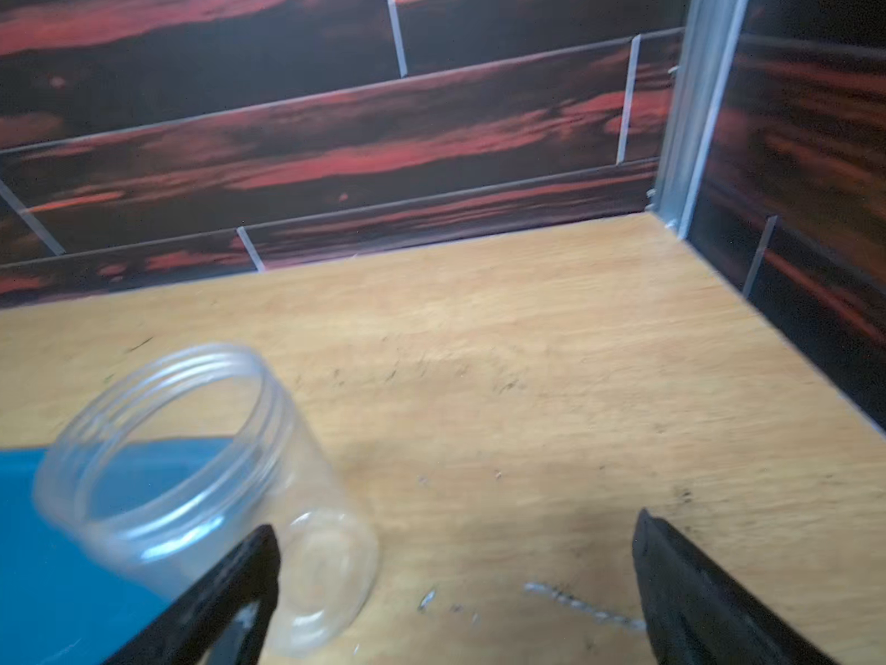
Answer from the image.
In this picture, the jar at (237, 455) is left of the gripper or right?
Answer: left
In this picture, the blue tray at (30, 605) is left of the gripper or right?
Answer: left
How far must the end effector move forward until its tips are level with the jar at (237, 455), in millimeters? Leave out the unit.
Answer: 16
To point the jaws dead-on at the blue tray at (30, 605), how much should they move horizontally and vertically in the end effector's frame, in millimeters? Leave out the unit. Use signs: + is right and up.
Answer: [-219, -117]
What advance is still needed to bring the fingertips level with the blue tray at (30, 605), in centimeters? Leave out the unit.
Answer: 4.8
